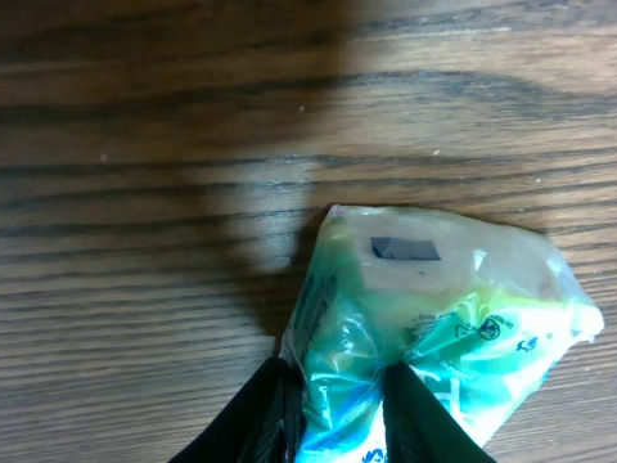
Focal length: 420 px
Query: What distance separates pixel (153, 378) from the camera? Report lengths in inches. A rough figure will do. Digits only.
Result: 4
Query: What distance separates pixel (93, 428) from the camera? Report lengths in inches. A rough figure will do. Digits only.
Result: 5
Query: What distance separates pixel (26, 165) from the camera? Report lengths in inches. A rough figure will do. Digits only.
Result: 3
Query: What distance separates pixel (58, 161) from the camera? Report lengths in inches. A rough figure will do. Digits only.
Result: 3
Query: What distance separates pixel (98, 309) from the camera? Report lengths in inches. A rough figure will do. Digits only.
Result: 4
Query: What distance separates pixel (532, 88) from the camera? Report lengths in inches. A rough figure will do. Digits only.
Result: 3
